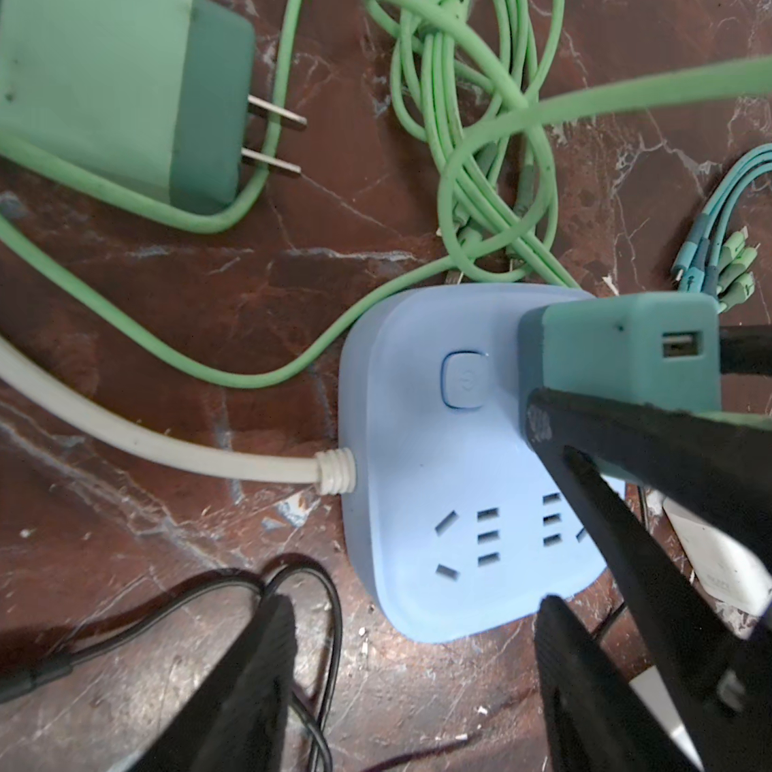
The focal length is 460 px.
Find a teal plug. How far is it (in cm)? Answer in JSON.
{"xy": [614, 359], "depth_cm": 10.5}
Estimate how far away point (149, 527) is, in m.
0.12
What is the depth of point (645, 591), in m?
0.09
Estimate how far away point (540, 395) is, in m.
0.12
